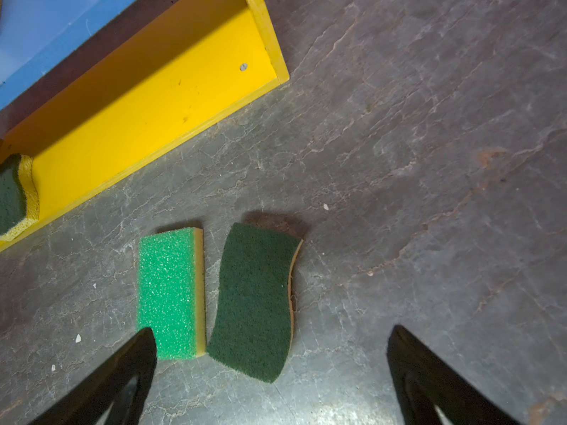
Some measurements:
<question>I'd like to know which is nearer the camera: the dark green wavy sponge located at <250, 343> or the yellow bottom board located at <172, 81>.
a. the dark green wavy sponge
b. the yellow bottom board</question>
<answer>a. the dark green wavy sponge</answer>
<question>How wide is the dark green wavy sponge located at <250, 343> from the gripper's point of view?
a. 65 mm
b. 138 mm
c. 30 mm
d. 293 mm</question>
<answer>a. 65 mm</answer>
